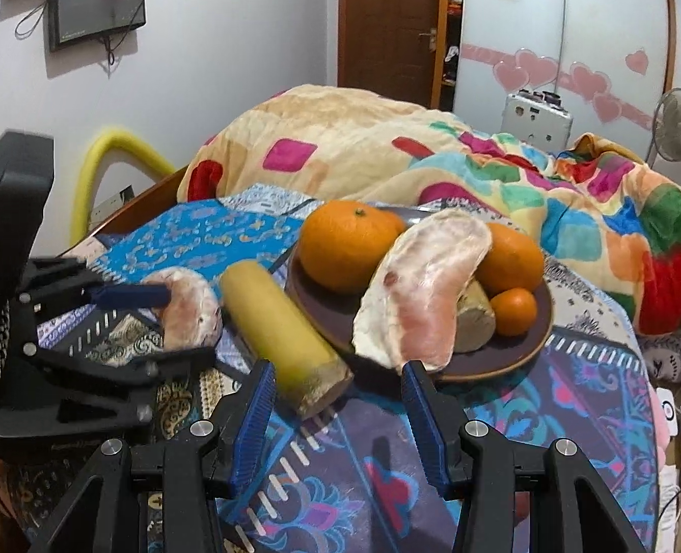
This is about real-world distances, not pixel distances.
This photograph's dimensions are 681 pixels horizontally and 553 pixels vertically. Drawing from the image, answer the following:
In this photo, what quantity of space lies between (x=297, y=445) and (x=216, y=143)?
675mm

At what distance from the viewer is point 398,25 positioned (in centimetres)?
186.5

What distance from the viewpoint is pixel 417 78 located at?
6.837 ft

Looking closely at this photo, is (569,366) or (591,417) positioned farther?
(569,366)

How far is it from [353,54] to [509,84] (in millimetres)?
1366

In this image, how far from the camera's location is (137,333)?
0.19 metres

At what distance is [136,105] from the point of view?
0.95 m

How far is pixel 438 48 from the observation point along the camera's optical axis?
1450 mm

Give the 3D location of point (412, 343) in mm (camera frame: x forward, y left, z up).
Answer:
(145, -34, -32)

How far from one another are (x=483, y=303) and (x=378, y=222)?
8.0cm

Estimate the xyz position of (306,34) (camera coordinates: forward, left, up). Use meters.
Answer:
(1.867, 0.244, 1.846)

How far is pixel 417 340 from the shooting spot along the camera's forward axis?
14.5 cm

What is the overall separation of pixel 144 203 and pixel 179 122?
2.986 ft

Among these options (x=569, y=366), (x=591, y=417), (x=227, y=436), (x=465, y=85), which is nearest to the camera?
(x=227, y=436)

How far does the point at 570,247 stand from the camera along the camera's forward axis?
38.9cm

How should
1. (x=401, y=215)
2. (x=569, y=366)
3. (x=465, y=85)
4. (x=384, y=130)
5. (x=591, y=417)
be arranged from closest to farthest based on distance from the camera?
(x=591, y=417)
(x=569, y=366)
(x=401, y=215)
(x=384, y=130)
(x=465, y=85)

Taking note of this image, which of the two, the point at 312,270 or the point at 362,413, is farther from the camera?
the point at 312,270

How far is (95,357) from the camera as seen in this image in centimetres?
16.7

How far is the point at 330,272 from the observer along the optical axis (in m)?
0.19

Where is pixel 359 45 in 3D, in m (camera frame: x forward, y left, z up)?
(2.095, -0.167, 1.927)

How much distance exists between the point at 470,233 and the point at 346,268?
0.259 ft

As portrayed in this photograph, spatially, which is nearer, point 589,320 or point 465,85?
point 589,320

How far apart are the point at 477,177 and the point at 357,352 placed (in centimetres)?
48.2
